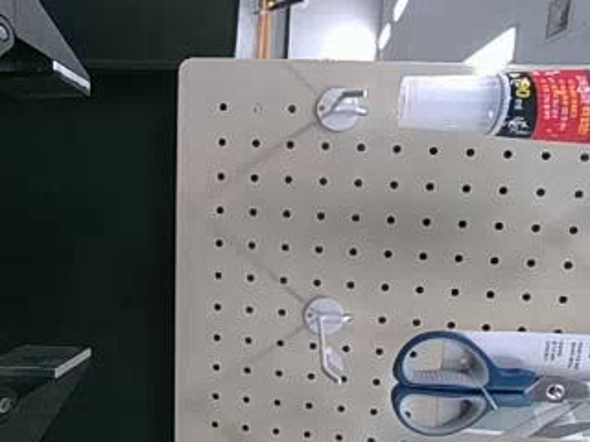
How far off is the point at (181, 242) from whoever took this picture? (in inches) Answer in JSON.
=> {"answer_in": 13.7}
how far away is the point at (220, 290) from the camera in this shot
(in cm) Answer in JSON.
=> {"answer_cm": 35.1}
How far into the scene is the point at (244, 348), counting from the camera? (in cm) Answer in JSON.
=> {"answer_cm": 35.7}
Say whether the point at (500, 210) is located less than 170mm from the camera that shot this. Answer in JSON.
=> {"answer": false}
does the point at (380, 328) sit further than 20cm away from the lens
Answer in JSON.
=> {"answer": true}
